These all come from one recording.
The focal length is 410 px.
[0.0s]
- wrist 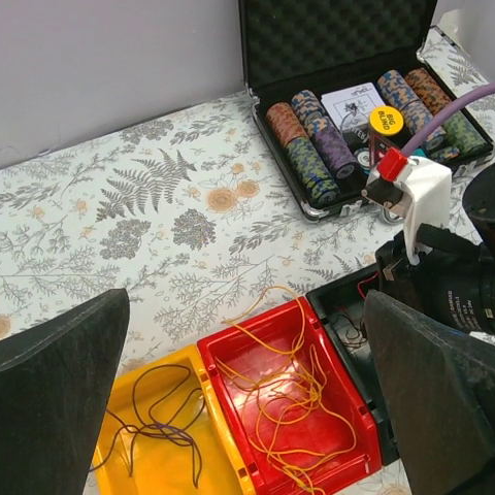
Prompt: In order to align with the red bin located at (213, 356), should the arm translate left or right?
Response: Looks like left.

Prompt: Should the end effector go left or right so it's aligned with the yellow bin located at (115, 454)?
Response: Confirmed: left.

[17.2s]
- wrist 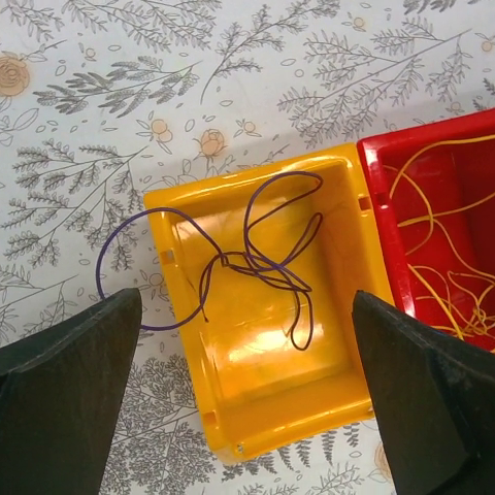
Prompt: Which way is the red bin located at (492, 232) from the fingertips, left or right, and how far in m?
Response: About 0.176 m to the right, I think.

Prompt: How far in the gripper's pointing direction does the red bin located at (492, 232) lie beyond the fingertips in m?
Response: Approximately 0.116 m.

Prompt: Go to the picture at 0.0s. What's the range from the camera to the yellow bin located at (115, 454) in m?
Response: I'd say 0.375 m.

